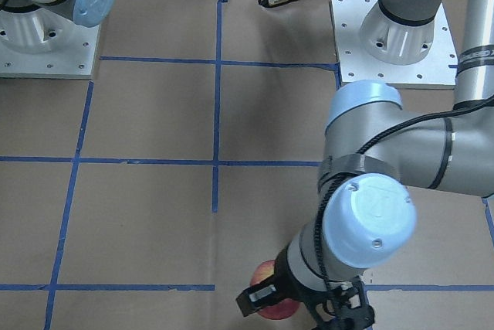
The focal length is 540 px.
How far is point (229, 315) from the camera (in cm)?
83.4
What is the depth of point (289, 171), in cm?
97.6
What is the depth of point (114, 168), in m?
0.96
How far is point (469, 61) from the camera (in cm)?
54.1
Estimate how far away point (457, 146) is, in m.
0.52
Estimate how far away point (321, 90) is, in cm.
107.0
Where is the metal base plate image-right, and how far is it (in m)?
(438, 67), 1.094 m
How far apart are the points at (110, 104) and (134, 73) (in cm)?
9.1
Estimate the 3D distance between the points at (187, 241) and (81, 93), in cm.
38.7
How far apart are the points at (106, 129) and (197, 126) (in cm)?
17.0
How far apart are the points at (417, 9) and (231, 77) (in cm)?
37.4
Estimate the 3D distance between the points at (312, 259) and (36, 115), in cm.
69.8
